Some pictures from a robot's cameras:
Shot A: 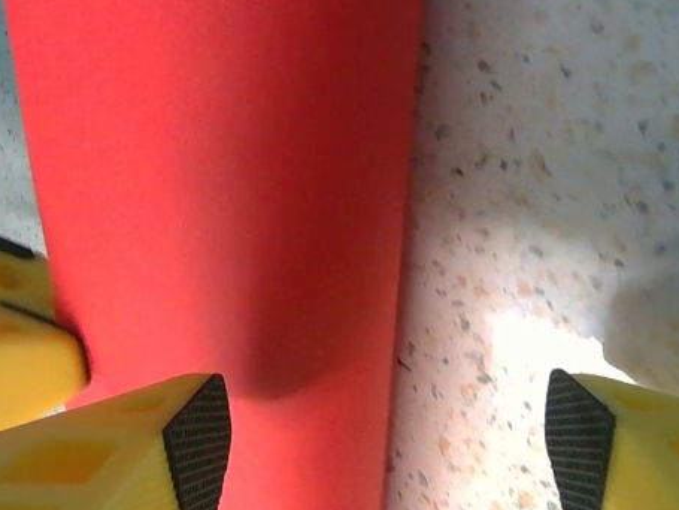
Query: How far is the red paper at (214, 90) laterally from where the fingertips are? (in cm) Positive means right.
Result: -2.8
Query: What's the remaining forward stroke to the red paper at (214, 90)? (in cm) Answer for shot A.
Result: 2.2
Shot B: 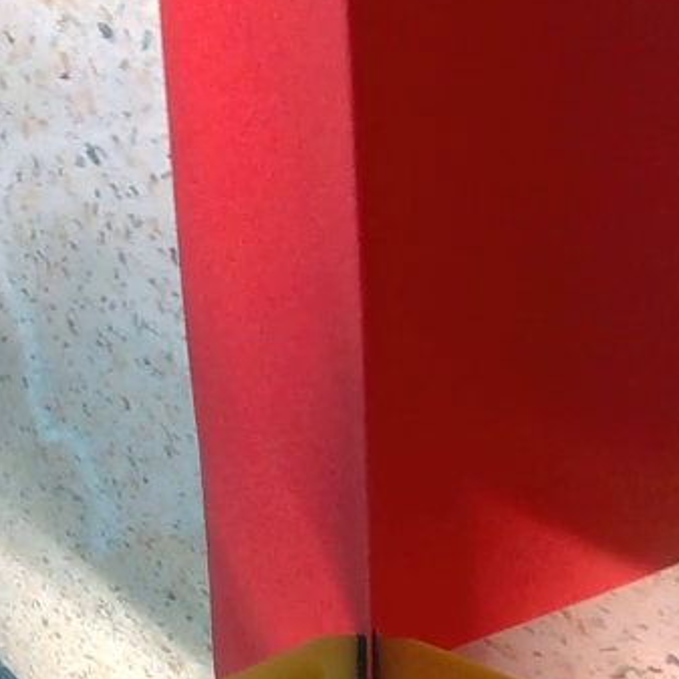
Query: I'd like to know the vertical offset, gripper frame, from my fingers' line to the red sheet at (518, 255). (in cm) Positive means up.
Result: 5.2
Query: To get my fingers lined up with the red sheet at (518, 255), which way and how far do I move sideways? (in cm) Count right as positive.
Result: 1.3
